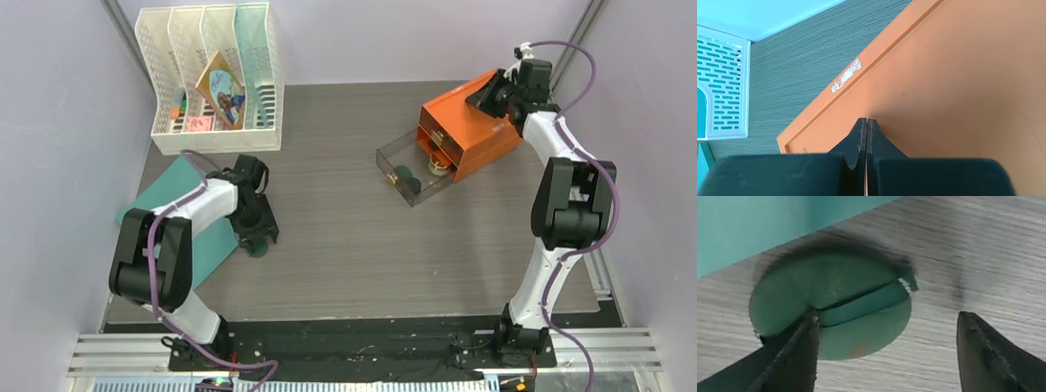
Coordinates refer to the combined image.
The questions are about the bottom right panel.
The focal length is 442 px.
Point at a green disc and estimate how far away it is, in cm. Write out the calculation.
Position in the image: (832, 299)
Edge pixels: (750, 304), (910, 304)
Apparent size = 910 - 750 = 160 px
Physical size: about 5.0 cm
Depth = focal length * physical size / apparent size = 442 * 5.0 / 160 = 13.8 cm
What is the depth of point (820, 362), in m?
0.171
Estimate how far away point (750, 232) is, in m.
0.107
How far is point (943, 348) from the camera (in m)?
0.171
